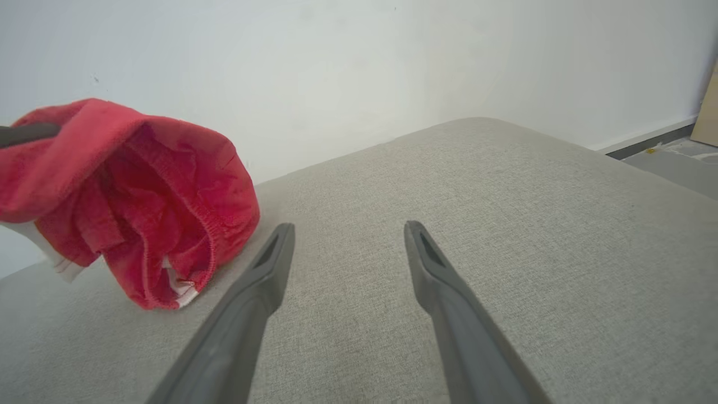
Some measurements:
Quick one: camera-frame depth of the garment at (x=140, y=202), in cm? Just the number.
21.1
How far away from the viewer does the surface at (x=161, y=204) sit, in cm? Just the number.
22.0
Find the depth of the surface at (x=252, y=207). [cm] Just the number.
27.5
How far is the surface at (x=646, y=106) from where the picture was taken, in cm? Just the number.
71.8
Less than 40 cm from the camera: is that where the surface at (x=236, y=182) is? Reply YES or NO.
YES
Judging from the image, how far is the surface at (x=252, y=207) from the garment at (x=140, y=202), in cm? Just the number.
9.1
